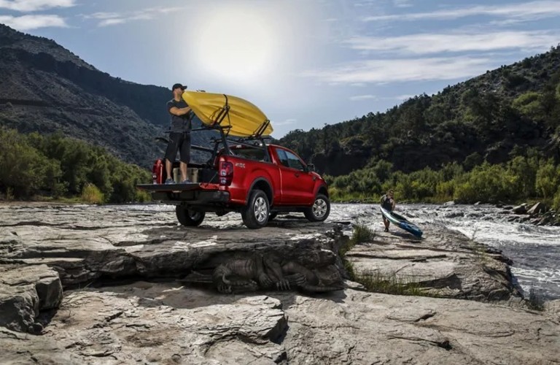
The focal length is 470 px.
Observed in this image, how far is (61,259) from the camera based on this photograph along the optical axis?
5914mm

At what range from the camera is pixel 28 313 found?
4273mm

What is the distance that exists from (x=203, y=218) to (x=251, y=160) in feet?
6.98

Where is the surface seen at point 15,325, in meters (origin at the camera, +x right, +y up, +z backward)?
(-2.28, -1.24, -4.02)

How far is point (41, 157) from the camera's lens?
38.3 meters

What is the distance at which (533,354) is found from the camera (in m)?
5.21

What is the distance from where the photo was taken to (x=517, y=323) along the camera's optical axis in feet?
20.4

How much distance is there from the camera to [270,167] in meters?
9.61

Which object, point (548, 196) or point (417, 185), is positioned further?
point (417, 185)

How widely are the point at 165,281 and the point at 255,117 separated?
4615 millimetres

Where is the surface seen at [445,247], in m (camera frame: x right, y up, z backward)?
(4.44, -1.73, -12.52)

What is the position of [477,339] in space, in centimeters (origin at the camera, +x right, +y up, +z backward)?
(234, -186, -553)

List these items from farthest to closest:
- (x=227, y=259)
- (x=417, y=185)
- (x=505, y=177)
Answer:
1. (x=417, y=185)
2. (x=505, y=177)
3. (x=227, y=259)

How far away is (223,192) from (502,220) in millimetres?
27096

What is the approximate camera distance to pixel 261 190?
9234 mm

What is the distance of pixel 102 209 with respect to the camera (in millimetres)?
11703

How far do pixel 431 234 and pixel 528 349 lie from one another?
9.69 metres

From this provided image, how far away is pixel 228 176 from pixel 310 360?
14.4 feet

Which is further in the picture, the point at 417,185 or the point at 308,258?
the point at 417,185

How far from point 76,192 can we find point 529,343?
139ft

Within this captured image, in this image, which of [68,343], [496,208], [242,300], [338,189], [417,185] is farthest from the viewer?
[338,189]

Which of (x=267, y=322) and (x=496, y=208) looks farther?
(x=496, y=208)

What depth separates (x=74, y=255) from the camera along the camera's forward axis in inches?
241
